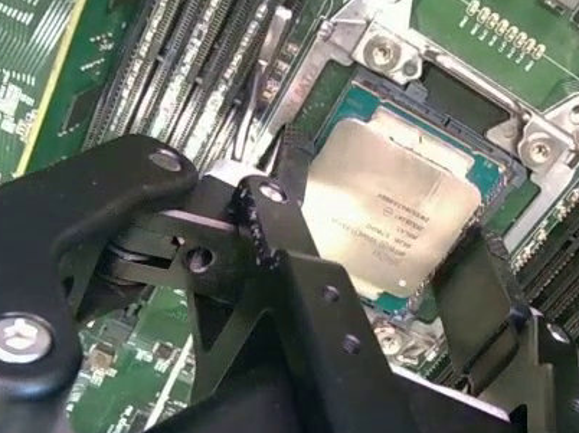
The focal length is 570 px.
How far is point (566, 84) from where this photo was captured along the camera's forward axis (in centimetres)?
13.7

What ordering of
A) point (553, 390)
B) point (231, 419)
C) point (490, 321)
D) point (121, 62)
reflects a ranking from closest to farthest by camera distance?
point (231, 419) < point (553, 390) < point (490, 321) < point (121, 62)

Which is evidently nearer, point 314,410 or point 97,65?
point 314,410

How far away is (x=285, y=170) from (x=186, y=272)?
34 millimetres

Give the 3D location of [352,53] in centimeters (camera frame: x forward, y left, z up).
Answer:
(13.6, -1.5, 3.9)

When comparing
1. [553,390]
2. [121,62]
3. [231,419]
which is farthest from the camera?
[121,62]

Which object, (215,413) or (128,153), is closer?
(215,413)

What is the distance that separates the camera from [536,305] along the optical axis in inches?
6.42

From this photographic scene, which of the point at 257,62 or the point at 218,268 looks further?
the point at 257,62

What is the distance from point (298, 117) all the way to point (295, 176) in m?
0.023

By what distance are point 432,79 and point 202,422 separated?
10.4 centimetres

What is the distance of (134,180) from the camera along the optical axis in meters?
0.100

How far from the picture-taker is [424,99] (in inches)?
5.52

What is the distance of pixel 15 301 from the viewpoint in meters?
0.068

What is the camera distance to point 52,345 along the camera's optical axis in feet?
0.214

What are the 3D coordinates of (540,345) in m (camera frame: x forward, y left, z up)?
(0.107, -0.050, -0.026)

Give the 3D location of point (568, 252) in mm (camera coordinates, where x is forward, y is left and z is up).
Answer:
(154, -79, -10)

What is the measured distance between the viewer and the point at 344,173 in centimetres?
14.4

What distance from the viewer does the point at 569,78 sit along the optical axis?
136mm

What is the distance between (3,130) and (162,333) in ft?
0.243

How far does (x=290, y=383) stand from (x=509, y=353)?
0.060 metres

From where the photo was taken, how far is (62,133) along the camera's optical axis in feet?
0.442

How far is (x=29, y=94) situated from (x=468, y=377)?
0.130 m
